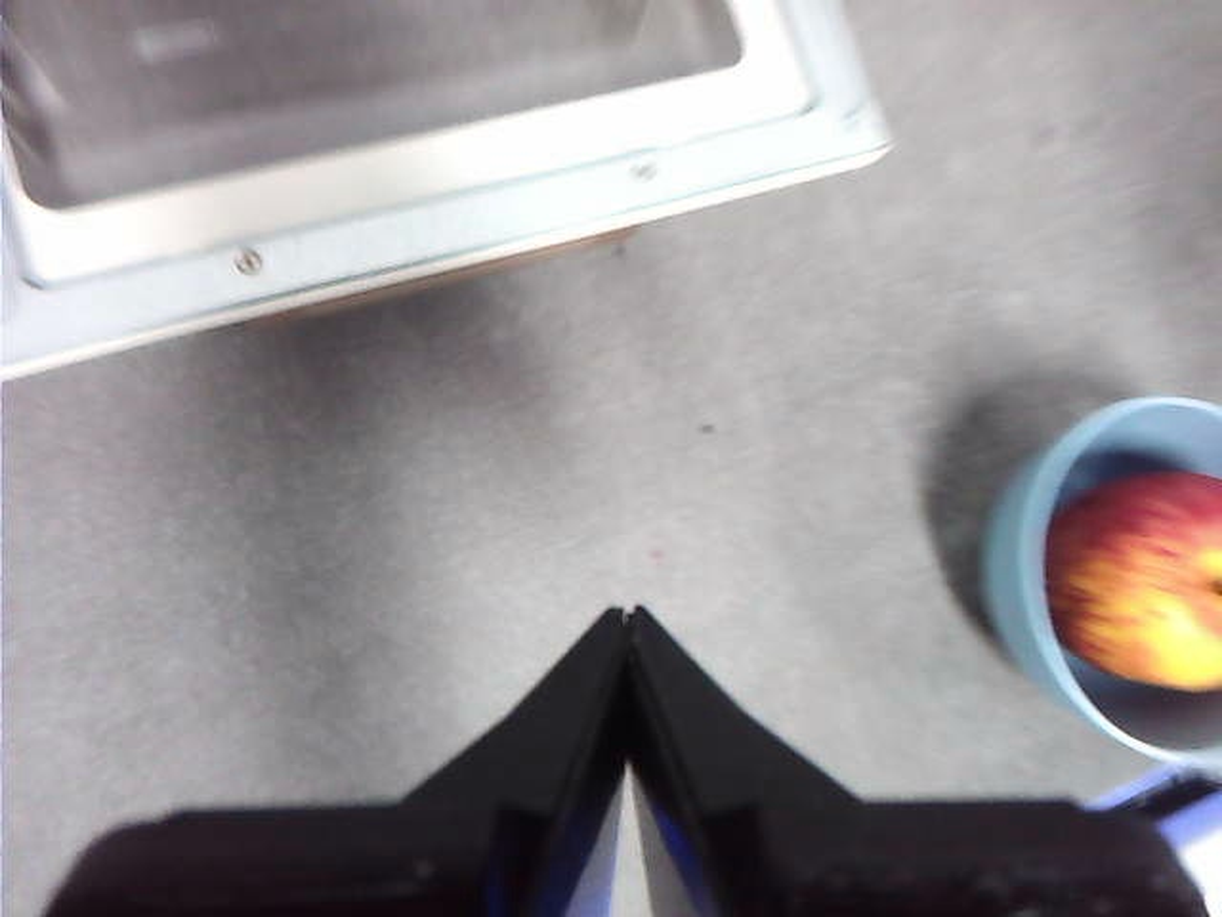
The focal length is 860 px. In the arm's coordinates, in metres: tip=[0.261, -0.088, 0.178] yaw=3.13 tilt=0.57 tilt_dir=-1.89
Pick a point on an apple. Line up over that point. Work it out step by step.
Apple: pixel (1135, 549)
Going straight down, the gripper lands at: (530, 643)
Error right in the picture ≈ 0.182 m
Error up in the picture ≈ 0.028 m
Picture right, in the arm's axes = (cos(yaw), sin(yaw)) = (cos(3.13), sin(3.13)) = (-1.000, 0.012)
Picture up, in the arm's axes = (-sin(yaw), cos(yaw)) = (-0.012, -1.000)
Move = error right × picture right + error up × picture up = 0.182 × (-1.000, 0.012) + 0.028 × (-0.012, -1.000) = (-0.182, -0.026) m
New position = tip + move = (0.261, -0.088) + (-0.182, -0.026) = (0.079, -0.114) m
Length of the move = √((-0.182)² + (-0.026)²) = 0.184 m
Lined up already (within 0.02 m)? 0.184 ≥ 0.02, so no
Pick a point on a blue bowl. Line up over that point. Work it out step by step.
Blue bowl: pixel (1142, 434)
Going straight down, the gripper lands at: (530, 643)
Error right in the picture ≈ 0.215 m
Error up in the picture ≈ 0.072 m
Picture right, in the arm's axes = (cos(yaw), sin(yaw)) = (cos(3.13), sin(3.13)) = (-1.000, 0.012)
Picture up, in the arm's axes = (-sin(yaw), cos(yaw)) = (-0.012, -1.000)
Move = error right × picture right + error up × picture up = 0.215 × (-1.000, 0.012) + 0.072 × (-0.012, -1.000) = (-0.216, -0.069) m
New position = tip + move = (0.261, -0.088) + (-0.216, -0.069) = (0.045, -0.157) m
Length of the move = √((-0.216)² + (-0.069)²) = 0.227 m
Lined up already (within 0.02 m)? 0.227 ≥ 0.02, so no
